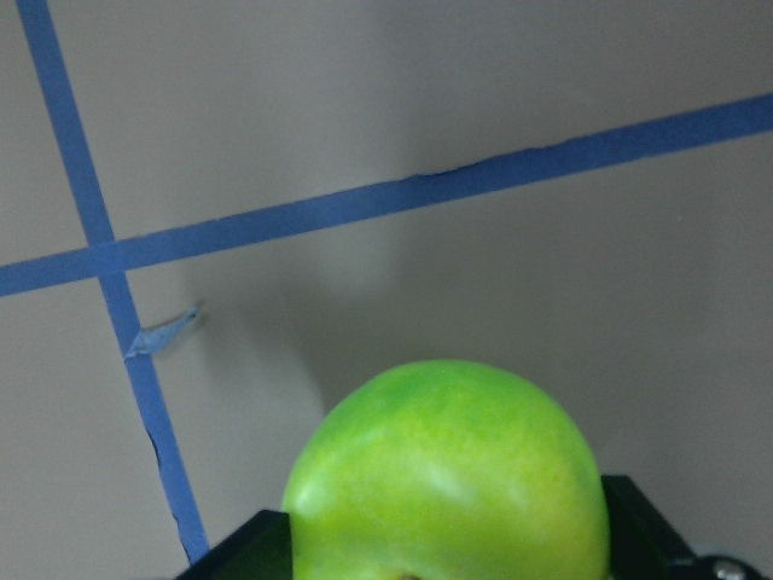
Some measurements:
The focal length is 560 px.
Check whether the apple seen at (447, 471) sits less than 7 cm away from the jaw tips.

Yes.

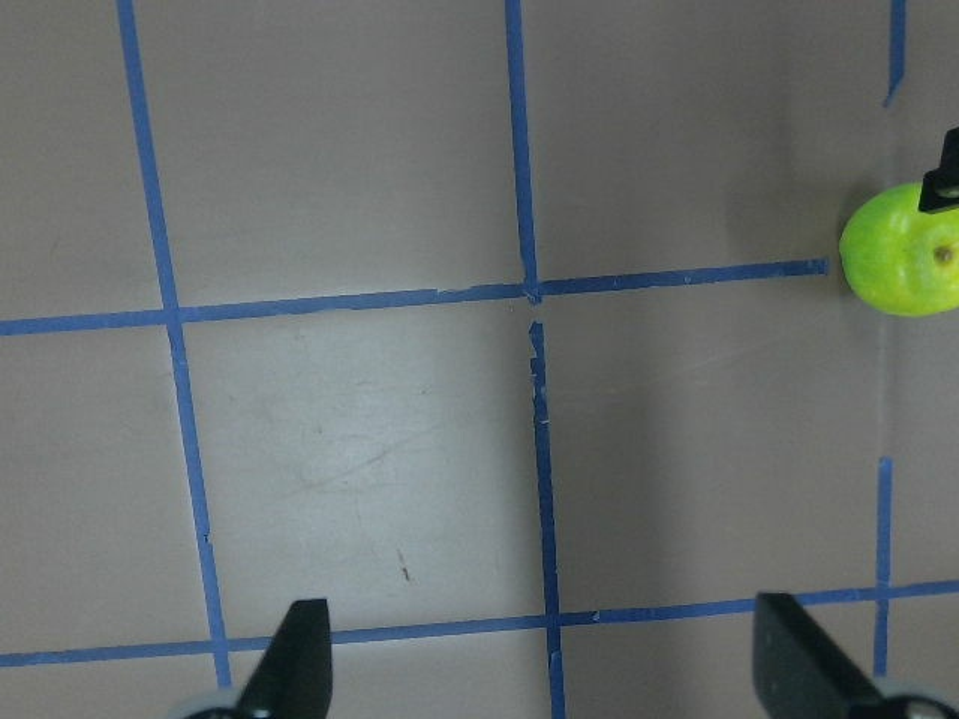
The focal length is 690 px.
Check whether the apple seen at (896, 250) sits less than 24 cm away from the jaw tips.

No.

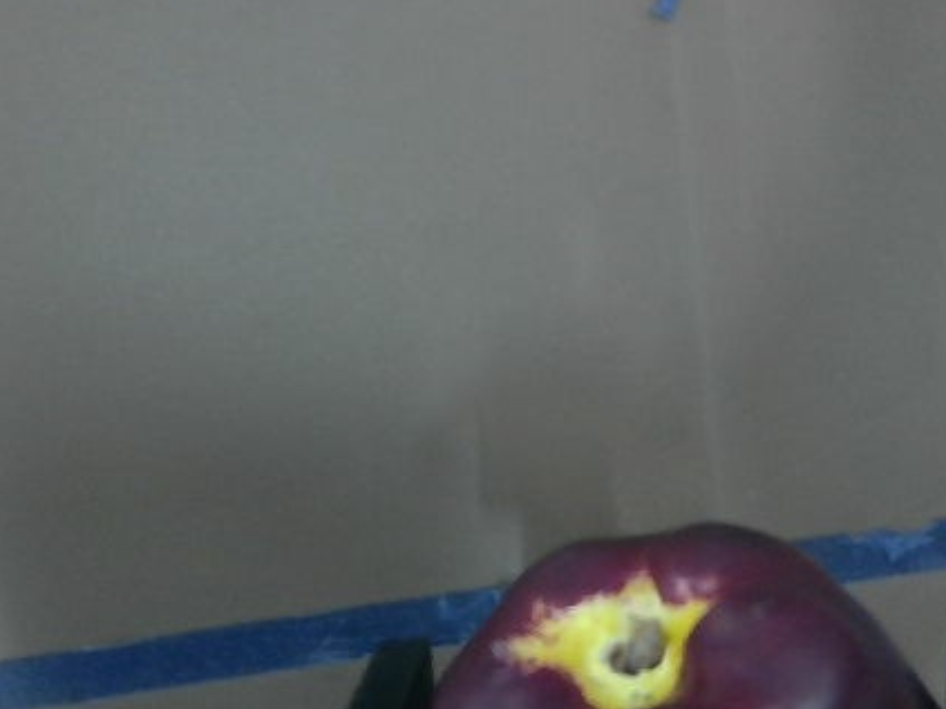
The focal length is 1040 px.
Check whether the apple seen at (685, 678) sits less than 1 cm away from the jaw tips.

No.

